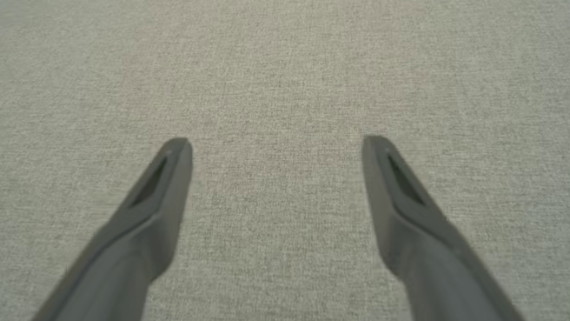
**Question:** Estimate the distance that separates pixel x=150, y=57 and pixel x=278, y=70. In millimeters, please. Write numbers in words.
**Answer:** One hundred one millimetres

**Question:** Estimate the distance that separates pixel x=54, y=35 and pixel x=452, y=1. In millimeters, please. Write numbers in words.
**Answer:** Three hundred twenty-seven millimetres

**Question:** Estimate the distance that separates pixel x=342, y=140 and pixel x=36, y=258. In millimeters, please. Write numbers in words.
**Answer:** One hundred sixty-nine millimetres

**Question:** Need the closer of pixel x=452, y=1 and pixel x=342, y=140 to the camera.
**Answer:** Pixel x=342, y=140

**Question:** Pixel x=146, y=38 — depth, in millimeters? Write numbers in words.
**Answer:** Three hundred twenty-four millimetres

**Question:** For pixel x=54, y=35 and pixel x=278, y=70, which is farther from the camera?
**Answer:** Pixel x=54, y=35

